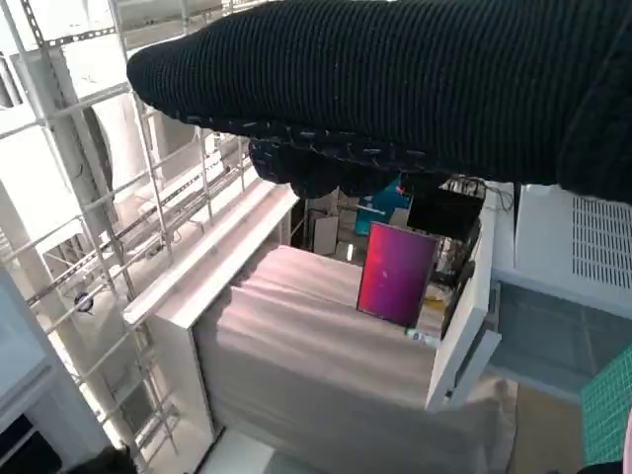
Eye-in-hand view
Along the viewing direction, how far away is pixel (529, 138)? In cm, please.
About 6.1 centimetres
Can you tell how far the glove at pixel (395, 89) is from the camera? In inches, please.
About 2.6 inches
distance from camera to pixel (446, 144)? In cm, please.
About 6.7 centimetres
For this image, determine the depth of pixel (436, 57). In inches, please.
About 2.5 inches
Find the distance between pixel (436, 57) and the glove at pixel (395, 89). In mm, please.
About 8 millimetres
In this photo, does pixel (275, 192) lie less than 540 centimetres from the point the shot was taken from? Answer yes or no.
Yes
